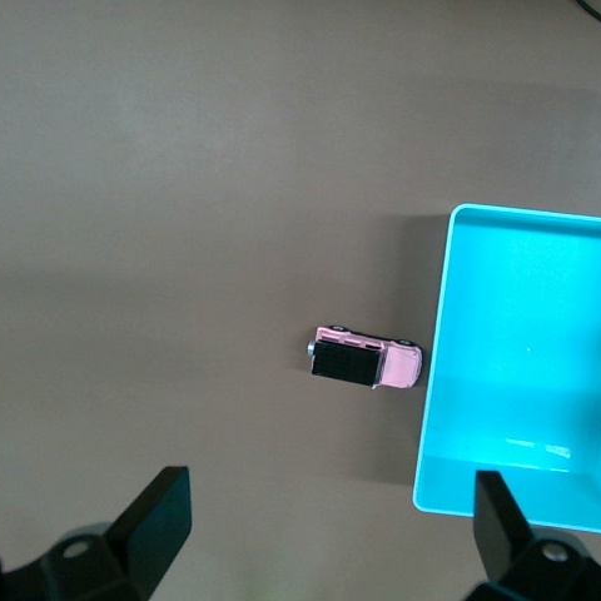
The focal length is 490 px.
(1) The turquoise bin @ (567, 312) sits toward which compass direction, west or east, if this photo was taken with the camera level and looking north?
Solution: east
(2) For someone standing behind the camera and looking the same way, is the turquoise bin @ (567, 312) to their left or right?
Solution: right
